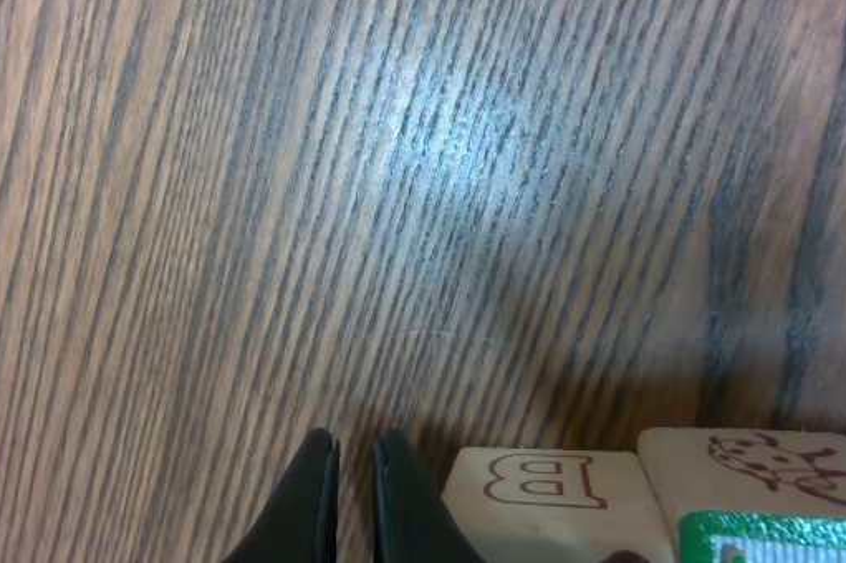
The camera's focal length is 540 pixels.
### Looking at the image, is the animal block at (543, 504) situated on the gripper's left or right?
right

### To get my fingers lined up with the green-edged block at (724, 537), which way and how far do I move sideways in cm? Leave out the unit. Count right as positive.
4.5

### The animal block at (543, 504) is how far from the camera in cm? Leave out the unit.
7.4

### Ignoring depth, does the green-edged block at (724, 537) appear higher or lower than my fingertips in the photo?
lower

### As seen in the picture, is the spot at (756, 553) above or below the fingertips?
below

